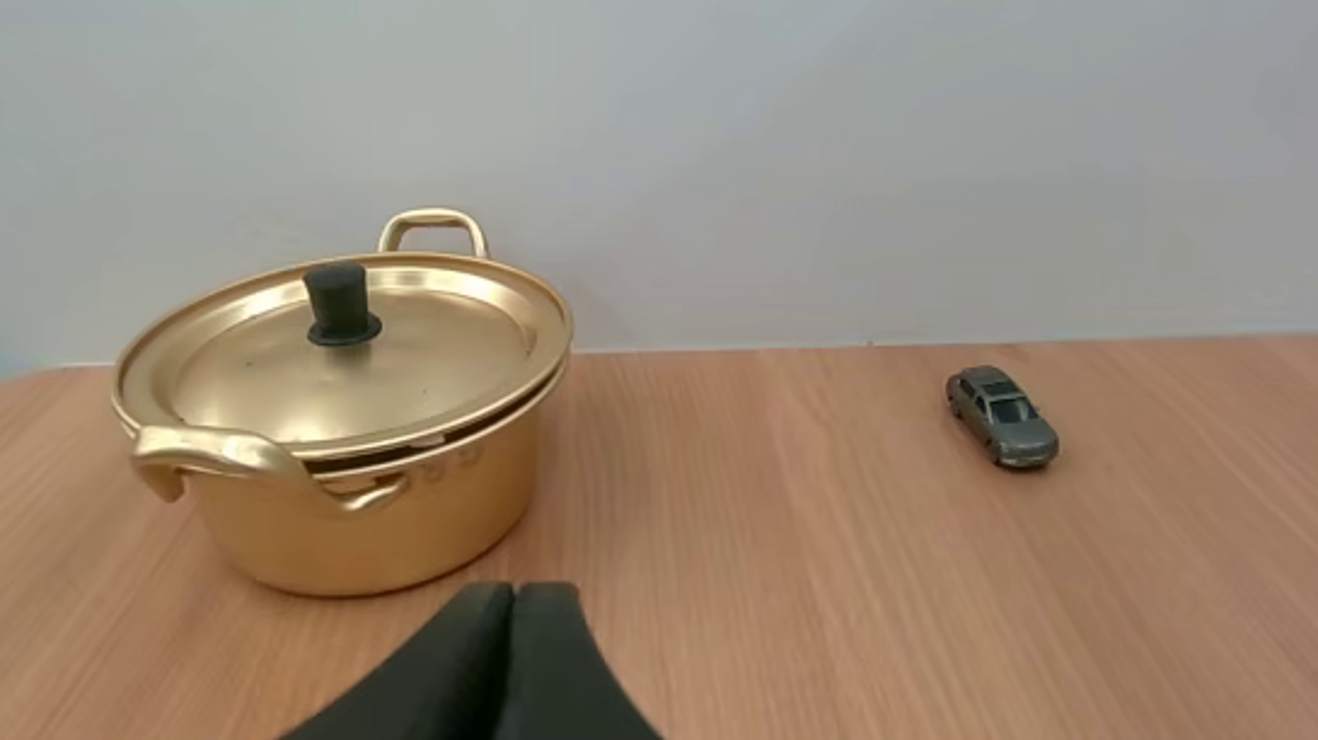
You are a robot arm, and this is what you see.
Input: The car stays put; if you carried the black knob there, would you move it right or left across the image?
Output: right
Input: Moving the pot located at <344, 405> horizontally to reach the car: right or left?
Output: right
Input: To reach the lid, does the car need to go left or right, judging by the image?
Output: left
